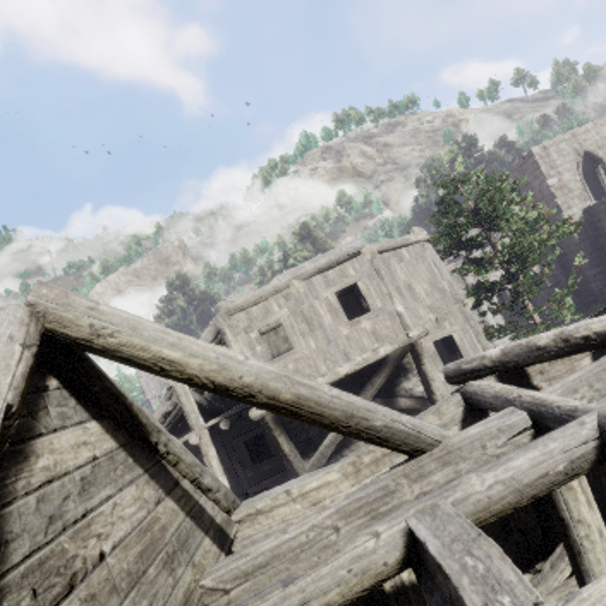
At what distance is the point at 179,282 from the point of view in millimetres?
75313

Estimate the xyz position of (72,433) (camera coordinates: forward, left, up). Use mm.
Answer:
(5113, 1920, -1105)

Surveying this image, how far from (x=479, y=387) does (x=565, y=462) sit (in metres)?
3.55

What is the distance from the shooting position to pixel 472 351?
17377mm

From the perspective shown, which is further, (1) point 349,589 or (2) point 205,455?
(2) point 205,455

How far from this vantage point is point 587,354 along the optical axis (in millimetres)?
8966

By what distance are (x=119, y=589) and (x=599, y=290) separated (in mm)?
31606

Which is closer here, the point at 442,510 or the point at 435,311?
the point at 442,510

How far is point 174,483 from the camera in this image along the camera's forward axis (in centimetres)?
692

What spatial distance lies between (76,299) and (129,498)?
1974 millimetres

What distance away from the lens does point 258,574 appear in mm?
6169

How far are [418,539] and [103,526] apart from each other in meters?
2.57

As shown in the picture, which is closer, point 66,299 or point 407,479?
point 66,299

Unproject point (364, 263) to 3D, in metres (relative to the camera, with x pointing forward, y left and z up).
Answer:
(15.53, -1.84, 1.14)

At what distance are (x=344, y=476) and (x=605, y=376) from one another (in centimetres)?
425

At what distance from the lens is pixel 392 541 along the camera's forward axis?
4706 millimetres

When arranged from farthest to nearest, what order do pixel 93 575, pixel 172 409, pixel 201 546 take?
pixel 172 409 > pixel 201 546 > pixel 93 575

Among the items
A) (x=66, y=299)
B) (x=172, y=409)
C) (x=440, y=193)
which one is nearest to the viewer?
(x=66, y=299)

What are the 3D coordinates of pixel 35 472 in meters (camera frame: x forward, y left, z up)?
(4.30, 1.86, -1.20)

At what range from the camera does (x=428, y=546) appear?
414cm

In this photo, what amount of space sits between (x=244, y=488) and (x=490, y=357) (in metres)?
13.1

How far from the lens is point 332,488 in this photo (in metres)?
8.76

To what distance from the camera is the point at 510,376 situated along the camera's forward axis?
8896mm
